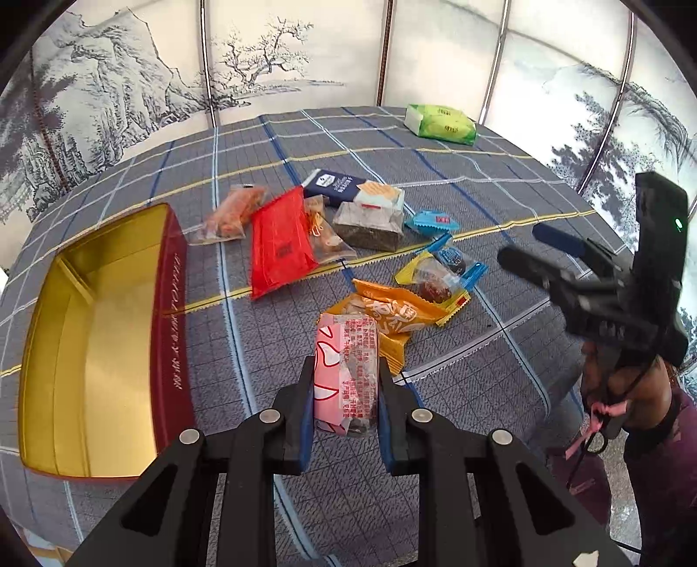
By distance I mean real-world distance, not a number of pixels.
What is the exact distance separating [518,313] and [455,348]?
0.085 metres

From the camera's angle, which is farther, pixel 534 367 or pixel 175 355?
pixel 534 367

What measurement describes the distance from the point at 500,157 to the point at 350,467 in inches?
24.38

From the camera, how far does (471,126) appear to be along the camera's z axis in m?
0.436

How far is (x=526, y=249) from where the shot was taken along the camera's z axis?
0.273 m

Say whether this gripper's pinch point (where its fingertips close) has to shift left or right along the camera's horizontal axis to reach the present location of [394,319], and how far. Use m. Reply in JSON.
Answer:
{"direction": "right", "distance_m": 0.031}

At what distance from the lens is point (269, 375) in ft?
0.566

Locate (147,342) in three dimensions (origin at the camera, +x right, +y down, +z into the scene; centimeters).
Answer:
(-16.5, 3.8, 17.5)

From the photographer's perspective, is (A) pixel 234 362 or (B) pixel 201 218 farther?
(B) pixel 201 218

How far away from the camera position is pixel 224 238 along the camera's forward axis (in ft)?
0.747

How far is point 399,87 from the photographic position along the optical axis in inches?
25.51

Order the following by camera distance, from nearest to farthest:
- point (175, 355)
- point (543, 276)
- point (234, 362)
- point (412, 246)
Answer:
point (543, 276) < point (175, 355) < point (234, 362) < point (412, 246)

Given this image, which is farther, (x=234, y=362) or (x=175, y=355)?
(x=234, y=362)

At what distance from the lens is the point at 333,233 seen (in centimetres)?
22.7

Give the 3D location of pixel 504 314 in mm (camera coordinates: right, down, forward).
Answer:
(143, 16, 214)

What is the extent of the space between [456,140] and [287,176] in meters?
0.371

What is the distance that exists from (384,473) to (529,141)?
117.2 cm

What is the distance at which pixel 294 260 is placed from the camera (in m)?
0.197

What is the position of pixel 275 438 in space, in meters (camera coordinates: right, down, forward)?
(-0.021, 0.043, 0.070)

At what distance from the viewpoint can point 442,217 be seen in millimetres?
238

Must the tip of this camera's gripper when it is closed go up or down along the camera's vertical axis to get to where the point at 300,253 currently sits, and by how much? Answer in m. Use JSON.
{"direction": "up", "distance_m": 0.067}

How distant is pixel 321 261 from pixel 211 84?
0.662 metres

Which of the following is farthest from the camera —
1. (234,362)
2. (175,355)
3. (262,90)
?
(262,90)

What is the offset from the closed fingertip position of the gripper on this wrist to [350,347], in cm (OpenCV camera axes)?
(0.1, -1.5, -2.8)

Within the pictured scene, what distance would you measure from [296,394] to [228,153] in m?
0.436

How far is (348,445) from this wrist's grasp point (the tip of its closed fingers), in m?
0.060

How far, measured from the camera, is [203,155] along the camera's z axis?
0.373 meters
